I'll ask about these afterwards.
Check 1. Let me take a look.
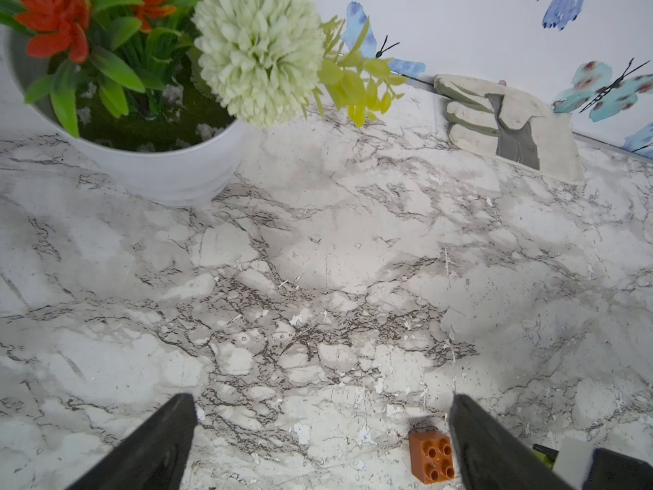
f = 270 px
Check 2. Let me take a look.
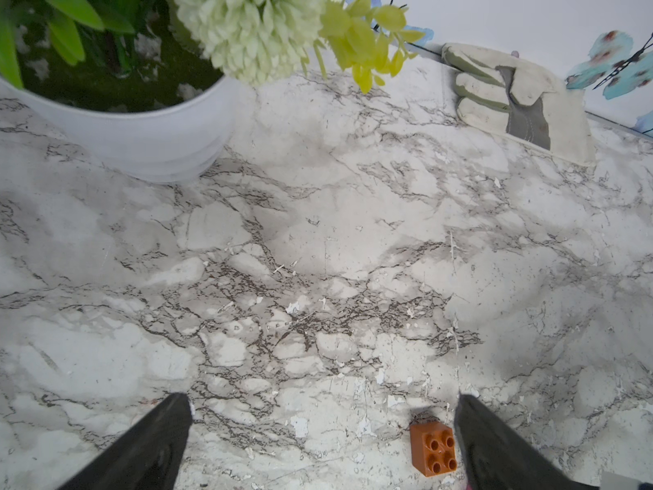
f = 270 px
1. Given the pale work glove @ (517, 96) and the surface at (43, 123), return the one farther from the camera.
the pale work glove @ (517, 96)
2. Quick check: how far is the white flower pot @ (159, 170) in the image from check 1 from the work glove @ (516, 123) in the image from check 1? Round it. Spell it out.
forty-eight centimetres
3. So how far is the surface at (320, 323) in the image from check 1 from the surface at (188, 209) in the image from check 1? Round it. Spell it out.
sixteen centimetres
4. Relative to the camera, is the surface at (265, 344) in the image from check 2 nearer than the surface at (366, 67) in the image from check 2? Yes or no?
no
